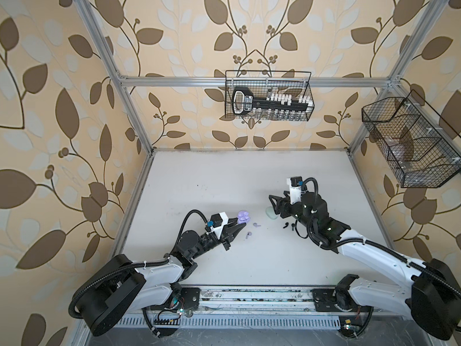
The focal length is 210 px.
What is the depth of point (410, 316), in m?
0.47
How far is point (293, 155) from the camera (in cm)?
120.1
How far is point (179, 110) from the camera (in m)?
1.06
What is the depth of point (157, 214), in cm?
97.9
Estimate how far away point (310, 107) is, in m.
0.85
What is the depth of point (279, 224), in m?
0.94
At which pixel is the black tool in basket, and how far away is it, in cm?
(244, 102), 85.4 cm
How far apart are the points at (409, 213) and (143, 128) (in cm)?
130.2
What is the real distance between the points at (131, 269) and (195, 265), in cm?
22.9
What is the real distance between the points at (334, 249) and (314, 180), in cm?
19.4
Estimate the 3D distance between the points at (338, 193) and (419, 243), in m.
0.35
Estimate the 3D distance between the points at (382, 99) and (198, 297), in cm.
101.9
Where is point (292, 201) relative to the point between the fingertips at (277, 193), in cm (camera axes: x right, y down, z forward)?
3.6, 1.7, -9.6
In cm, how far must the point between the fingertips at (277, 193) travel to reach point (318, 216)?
23.0
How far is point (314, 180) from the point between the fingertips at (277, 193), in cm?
23.7
